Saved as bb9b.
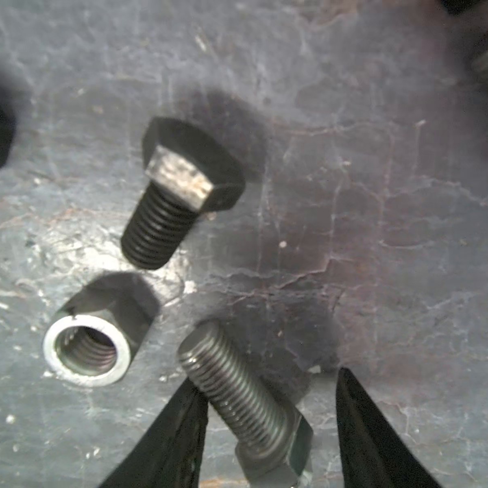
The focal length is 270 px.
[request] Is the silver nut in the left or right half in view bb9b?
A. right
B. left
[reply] B.
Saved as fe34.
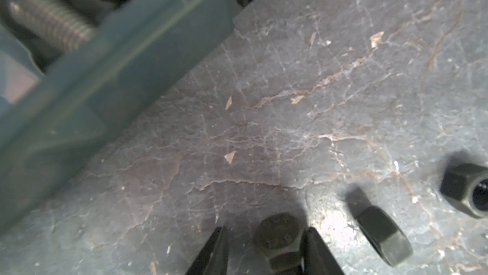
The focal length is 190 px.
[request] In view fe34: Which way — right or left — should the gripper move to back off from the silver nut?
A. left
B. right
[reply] A.
